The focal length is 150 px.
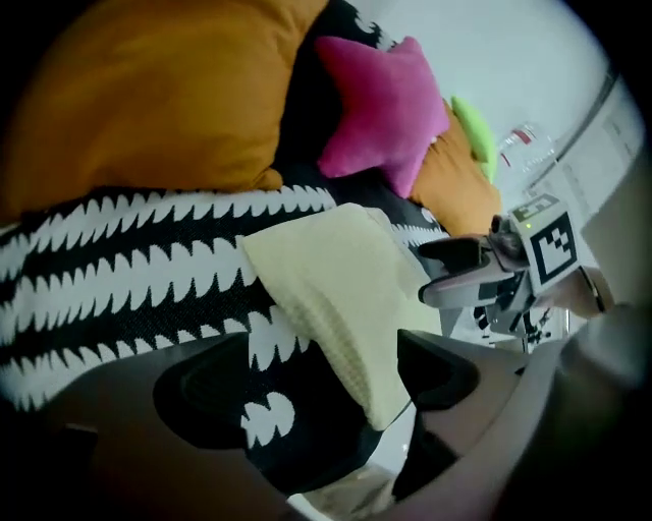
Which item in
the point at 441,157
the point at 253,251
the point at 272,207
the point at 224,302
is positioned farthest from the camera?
the point at 441,157

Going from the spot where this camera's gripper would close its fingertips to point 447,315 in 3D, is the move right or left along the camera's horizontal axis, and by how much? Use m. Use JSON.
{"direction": "right", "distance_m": 0.275}

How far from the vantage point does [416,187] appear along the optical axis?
13.49 inches

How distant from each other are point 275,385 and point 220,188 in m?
0.182

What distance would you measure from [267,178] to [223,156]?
55 millimetres

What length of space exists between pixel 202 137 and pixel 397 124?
27.0cm

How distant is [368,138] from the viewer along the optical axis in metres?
0.210

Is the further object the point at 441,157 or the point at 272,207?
the point at 441,157

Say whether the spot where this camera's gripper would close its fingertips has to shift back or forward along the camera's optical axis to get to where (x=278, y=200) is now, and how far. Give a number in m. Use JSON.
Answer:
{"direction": "forward", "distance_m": 0.055}

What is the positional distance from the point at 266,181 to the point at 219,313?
137 millimetres

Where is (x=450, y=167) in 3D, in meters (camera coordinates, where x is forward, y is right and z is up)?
(0.315, 0.351, 0.256)

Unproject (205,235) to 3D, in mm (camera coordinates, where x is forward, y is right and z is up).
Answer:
(111, -102, 20)

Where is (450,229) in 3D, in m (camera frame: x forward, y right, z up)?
(0.426, 0.426, 0.101)

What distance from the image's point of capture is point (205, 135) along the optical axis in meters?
0.076

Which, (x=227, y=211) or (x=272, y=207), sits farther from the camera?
(x=272, y=207)

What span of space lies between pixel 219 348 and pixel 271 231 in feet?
0.349

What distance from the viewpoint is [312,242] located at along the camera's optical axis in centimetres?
15.3

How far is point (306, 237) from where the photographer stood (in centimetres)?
15.2

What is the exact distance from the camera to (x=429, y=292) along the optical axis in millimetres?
144

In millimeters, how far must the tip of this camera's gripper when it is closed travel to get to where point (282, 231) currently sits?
101

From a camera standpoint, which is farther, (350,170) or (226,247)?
(350,170)

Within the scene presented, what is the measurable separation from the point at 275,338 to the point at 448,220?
1.791ft

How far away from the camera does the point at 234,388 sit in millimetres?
69

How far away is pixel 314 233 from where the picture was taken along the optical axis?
0.157 meters

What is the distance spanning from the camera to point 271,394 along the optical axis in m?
0.097

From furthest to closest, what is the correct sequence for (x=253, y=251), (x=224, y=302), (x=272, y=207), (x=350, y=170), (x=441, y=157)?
1. (x=441, y=157)
2. (x=350, y=170)
3. (x=272, y=207)
4. (x=253, y=251)
5. (x=224, y=302)

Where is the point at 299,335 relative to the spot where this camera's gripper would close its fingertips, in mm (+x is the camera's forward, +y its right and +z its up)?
(16, -30, -14)
